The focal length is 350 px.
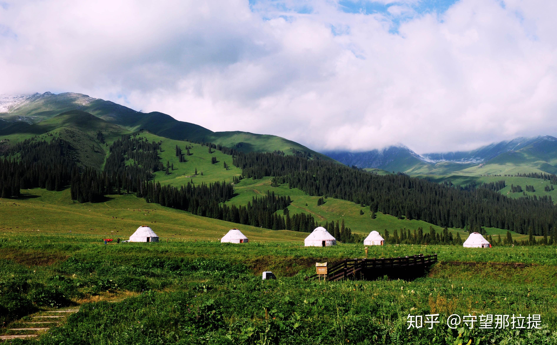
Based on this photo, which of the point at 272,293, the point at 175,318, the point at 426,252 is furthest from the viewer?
the point at 426,252

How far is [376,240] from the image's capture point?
262 feet

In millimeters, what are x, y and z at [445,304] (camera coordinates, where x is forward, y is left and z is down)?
(18281, -8735, 6925)

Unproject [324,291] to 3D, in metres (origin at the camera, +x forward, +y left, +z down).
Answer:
(21.70, -2.87, 7.37)

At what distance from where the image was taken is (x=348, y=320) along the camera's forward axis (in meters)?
14.1

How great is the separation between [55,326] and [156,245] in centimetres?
3560

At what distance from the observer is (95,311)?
15875 millimetres

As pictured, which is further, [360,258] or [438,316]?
[360,258]

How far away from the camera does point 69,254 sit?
130ft

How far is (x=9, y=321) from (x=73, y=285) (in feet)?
16.9

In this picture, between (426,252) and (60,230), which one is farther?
(60,230)

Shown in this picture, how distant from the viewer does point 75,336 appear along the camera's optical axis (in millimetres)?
13016

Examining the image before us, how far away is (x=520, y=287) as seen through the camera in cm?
2780

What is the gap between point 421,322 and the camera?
1376 centimetres

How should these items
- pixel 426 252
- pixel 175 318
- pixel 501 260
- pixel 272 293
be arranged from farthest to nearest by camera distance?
pixel 426 252
pixel 501 260
pixel 272 293
pixel 175 318

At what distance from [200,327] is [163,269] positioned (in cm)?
2250

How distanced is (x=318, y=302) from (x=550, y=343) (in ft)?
29.7

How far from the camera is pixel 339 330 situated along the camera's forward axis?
13.3 metres

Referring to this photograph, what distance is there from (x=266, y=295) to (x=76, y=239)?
146 feet

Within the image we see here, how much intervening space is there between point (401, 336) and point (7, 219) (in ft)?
301

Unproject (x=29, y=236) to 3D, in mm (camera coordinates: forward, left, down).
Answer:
(51375, 36576, 9466)

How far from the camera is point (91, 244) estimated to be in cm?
4459

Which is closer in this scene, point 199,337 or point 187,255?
point 199,337
